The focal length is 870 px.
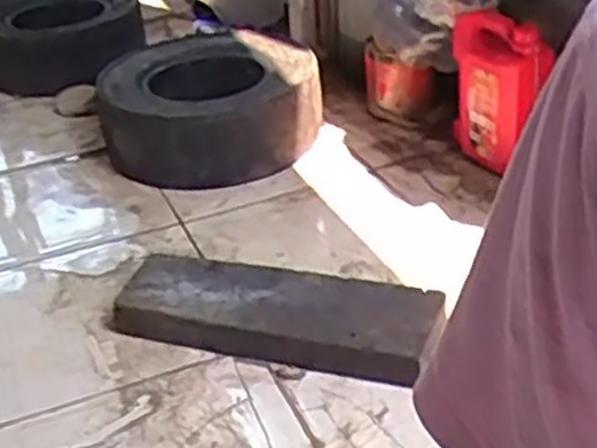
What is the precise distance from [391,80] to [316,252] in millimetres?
526

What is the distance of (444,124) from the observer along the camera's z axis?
176.2 cm

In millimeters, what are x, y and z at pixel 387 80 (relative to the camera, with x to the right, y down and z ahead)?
(190, -305, 1859)

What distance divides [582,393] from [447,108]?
1504mm

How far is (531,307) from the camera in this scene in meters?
0.316

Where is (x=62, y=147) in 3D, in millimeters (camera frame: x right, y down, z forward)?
(-509, -166, 1858)

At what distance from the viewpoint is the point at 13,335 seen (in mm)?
1323

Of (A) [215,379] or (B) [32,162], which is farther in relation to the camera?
(B) [32,162]

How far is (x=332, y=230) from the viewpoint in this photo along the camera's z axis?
1573 mm

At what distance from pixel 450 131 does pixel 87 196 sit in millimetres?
726

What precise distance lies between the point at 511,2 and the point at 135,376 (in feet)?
3.305

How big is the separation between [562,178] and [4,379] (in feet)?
3.634

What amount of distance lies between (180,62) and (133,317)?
0.691m

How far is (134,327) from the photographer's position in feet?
4.284

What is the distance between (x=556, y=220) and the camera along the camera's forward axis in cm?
28.9

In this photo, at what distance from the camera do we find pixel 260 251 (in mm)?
1508

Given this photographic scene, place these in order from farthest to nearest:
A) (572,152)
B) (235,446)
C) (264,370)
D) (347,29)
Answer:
(347,29) → (264,370) → (235,446) → (572,152)

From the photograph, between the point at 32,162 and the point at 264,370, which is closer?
the point at 264,370

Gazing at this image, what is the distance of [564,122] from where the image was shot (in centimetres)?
28.1

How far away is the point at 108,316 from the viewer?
4.459ft

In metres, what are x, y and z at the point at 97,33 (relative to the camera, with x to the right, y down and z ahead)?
(-0.445, -0.422, 1.914)

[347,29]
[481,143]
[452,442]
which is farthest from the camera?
[347,29]

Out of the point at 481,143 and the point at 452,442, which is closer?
the point at 452,442
